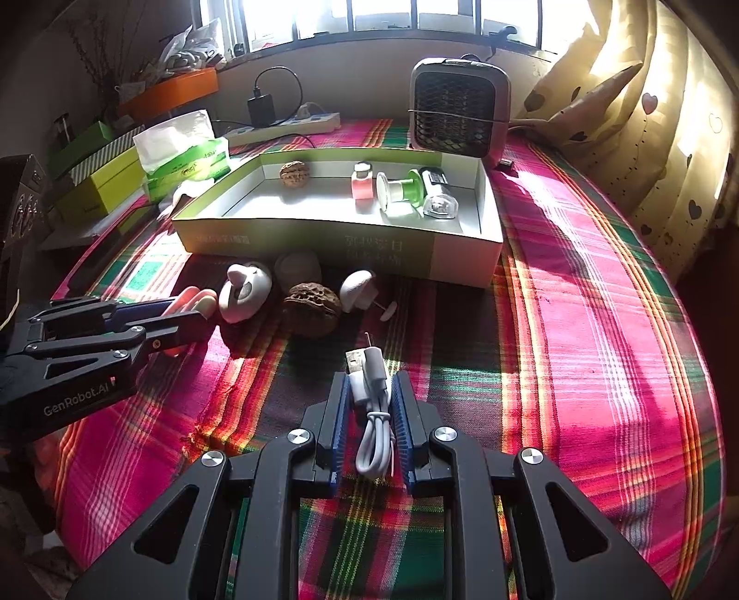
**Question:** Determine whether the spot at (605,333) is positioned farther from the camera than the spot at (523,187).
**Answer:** no

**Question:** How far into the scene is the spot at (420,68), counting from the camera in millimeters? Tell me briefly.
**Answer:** Approximately 227 mm.

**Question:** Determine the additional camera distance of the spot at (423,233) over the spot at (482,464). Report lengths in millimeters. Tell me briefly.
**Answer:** Looks like 79 mm.

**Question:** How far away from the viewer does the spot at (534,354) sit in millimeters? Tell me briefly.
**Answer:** I'd estimate 131 mm.

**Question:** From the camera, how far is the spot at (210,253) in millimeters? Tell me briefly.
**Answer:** Depth: 201 mm.

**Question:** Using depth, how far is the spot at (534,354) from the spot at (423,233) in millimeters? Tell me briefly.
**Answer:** Straight line: 88 mm.

